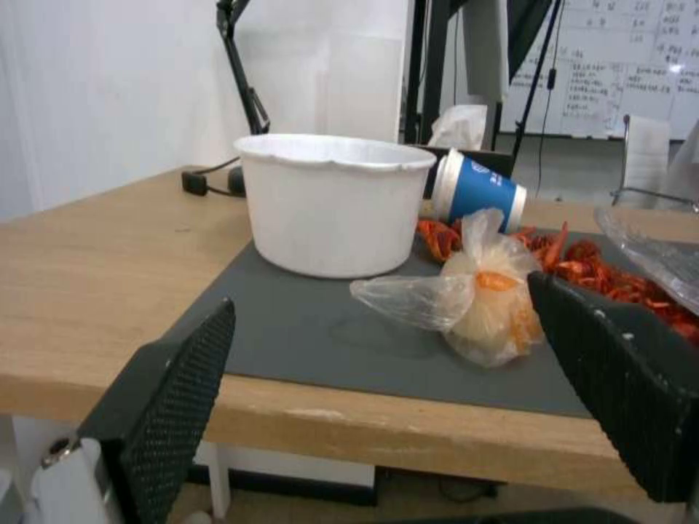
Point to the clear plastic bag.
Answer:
[473, 298]

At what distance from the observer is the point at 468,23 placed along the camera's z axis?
1421 millimetres

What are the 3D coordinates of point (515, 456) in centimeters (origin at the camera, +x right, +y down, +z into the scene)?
(9.7, 8.3, 20.5)

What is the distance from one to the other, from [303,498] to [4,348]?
3.198 ft

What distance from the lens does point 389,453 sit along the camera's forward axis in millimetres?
214

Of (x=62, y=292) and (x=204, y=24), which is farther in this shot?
(x=204, y=24)

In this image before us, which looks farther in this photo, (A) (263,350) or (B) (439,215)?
(B) (439,215)

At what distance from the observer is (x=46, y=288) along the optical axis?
315mm

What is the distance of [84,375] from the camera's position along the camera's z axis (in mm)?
231

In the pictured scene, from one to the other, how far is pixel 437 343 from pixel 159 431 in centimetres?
23.5

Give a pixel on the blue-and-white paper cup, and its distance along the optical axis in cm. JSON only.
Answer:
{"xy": [478, 191], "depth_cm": 51.0}

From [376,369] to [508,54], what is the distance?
4.289 feet

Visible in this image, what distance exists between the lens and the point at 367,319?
30.6 cm

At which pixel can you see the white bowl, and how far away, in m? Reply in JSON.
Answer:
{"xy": [331, 200], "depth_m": 0.329}

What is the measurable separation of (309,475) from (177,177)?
2.455 feet

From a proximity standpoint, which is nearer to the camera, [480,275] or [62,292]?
[480,275]

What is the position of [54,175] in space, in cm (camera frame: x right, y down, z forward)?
(-75.5, -17.5, 89.6)

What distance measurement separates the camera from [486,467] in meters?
0.210

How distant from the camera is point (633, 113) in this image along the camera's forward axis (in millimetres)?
2297

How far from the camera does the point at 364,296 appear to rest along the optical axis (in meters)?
0.259
